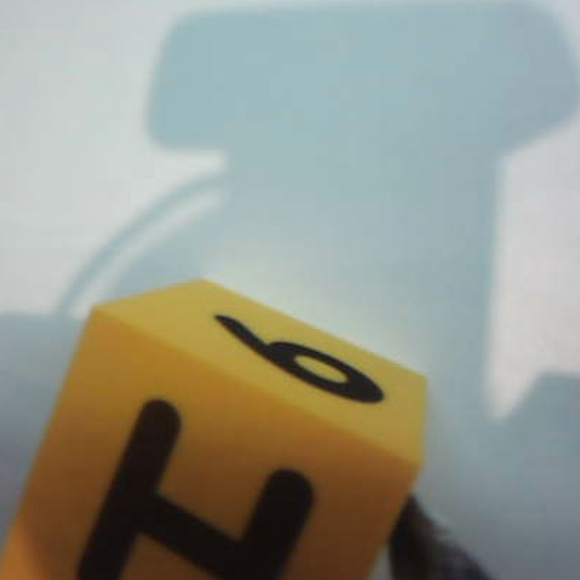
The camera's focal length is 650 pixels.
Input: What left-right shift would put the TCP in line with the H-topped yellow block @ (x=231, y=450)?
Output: 12 mm to the right
